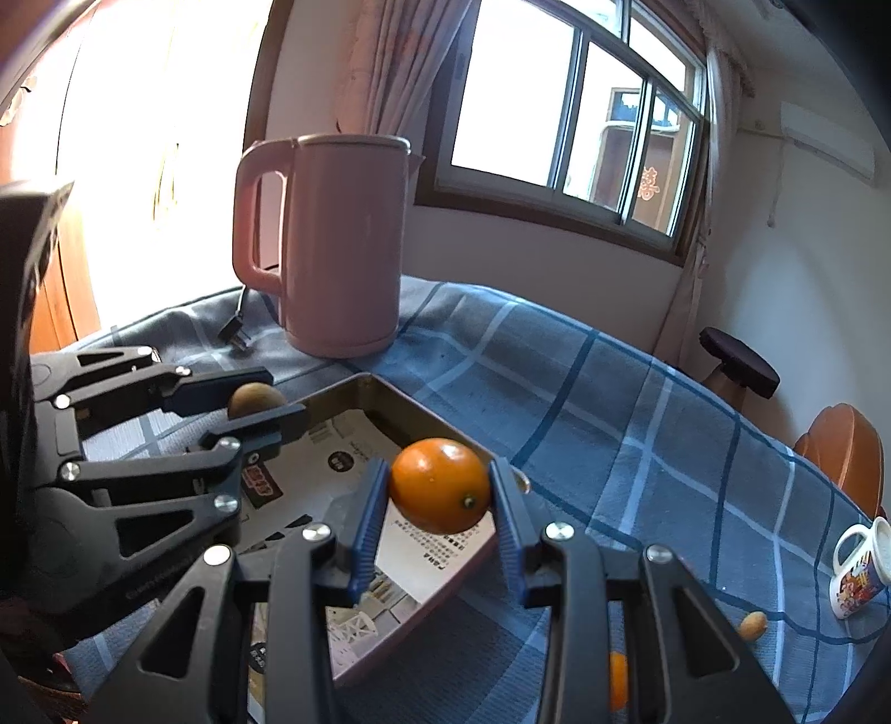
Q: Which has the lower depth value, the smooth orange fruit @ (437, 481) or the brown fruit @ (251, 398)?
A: the smooth orange fruit
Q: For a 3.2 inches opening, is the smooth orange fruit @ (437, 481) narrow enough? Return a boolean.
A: true
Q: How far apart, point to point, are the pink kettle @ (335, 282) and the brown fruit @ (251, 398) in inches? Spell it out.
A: eight inches
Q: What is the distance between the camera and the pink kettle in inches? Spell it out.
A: twelve inches
